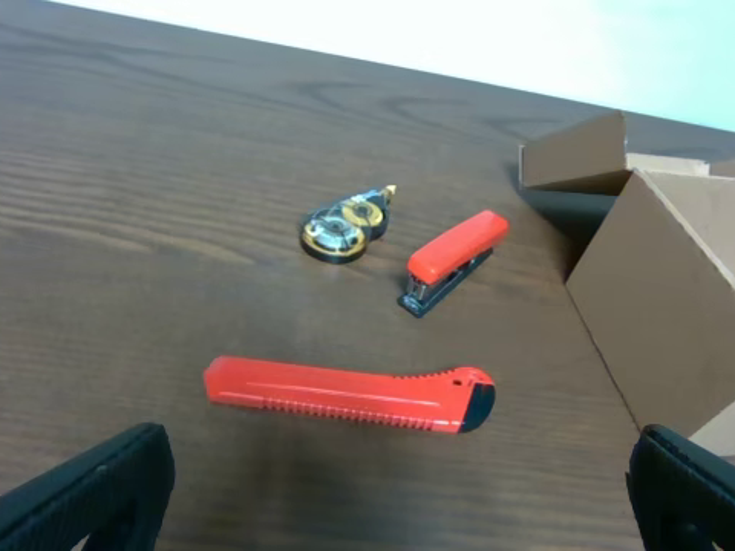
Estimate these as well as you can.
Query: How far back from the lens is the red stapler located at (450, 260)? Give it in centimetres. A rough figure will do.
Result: The camera is 29 centimetres from the red stapler located at (450, 260).
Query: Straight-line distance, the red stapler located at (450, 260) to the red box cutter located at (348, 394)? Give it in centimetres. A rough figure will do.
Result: That's roughly 10 centimetres.
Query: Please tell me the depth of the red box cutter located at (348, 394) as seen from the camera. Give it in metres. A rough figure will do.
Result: Estimated at 0.25 metres.
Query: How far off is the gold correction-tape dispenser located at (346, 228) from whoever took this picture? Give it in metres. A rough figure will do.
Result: Its depth is about 0.34 metres.
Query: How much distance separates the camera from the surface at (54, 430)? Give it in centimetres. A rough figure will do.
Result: Somewhere near 23 centimetres.
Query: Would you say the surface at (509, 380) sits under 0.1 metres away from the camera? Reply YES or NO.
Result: NO.
